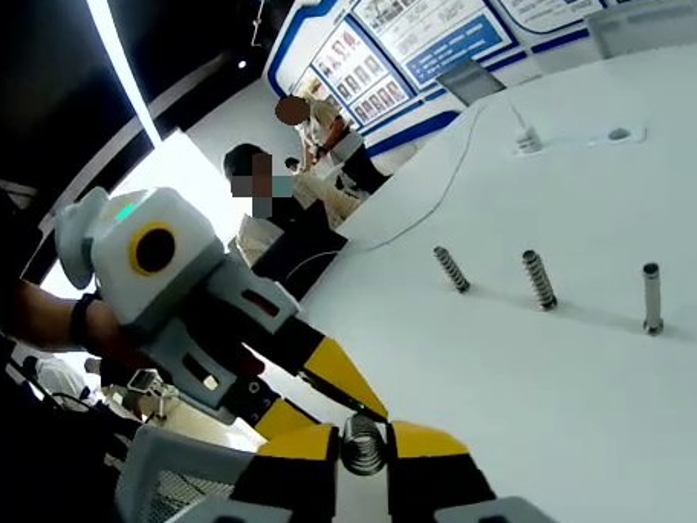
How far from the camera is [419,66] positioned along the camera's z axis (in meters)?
2.435

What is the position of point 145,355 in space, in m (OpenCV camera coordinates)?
(-0.113, 0.051, 0.148)

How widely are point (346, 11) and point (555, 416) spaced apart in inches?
131.99

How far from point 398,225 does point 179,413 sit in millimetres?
3422

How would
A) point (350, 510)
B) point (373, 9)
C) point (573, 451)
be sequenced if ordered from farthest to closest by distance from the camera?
point (373, 9) > point (350, 510) > point (573, 451)

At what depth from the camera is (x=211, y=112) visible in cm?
419.5

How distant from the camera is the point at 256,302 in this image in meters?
0.172

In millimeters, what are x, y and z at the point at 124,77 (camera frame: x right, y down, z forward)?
(-1847, -1519, 1837)

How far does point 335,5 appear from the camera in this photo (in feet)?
7.883

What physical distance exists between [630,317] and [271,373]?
489 mm

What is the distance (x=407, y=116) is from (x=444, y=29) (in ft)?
3.852

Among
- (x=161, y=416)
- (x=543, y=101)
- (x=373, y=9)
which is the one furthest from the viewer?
(x=161, y=416)

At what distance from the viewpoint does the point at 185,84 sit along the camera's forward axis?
3.307 meters

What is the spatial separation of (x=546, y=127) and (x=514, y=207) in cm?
27.6

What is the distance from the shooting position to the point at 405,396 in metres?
0.276

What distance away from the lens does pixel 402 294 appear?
41.7 cm

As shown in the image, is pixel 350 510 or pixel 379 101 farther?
pixel 379 101

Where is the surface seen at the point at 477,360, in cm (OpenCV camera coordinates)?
(11.1, 8.5, 25.3)

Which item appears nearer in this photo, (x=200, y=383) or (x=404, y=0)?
(x=200, y=383)

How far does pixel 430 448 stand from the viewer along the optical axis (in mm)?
79

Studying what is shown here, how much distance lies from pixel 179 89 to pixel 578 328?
446.6 cm

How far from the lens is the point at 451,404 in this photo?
9.26 inches

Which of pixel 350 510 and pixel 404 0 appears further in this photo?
pixel 404 0
